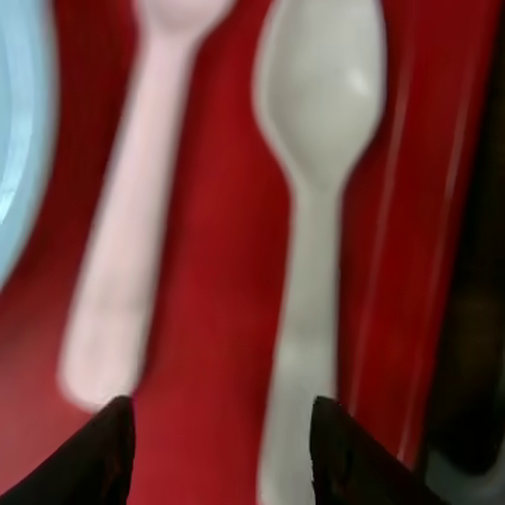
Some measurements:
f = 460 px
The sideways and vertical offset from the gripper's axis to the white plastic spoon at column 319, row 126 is 2.6 cm right and 5.0 cm up.
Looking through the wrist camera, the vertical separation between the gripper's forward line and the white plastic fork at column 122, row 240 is 2.1 cm up.
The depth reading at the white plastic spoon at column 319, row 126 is 12.3 cm.
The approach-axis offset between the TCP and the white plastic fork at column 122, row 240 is 4.4 cm.
